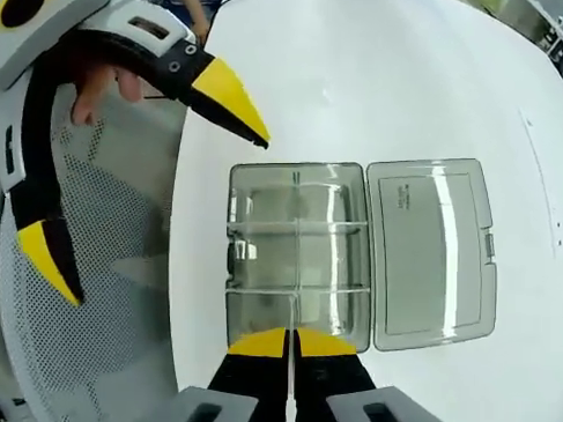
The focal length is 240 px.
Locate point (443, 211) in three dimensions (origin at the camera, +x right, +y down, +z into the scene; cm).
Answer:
(14.6, -0.1, 18.6)

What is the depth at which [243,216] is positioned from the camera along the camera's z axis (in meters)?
0.245

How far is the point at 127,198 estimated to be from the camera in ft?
0.781

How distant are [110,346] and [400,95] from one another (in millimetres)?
481

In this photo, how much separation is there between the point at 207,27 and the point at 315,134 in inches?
34.69

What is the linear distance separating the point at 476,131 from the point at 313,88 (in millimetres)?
250

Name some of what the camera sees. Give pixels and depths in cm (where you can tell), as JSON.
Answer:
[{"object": "open box", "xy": [298, 251], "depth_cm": 23.5}, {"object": "white mesh chair", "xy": [84, 320]}, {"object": "wide white tabletop", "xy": [391, 66], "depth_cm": 29.1}, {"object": "thin divider", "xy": [291, 315], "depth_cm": 21.9}]

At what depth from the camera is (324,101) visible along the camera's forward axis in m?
0.277

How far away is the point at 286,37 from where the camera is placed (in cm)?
31.3

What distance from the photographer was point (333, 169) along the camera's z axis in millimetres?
213

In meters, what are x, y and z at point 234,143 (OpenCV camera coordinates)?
(-0.054, -0.077, 0.269)

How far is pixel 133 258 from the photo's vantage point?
0.778ft

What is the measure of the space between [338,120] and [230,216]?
6.71 inches

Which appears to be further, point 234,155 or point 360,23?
point 360,23

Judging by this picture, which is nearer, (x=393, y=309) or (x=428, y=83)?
(x=393, y=309)

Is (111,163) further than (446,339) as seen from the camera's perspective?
Yes

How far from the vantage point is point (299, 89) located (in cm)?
28.3

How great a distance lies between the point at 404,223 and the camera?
0.196m
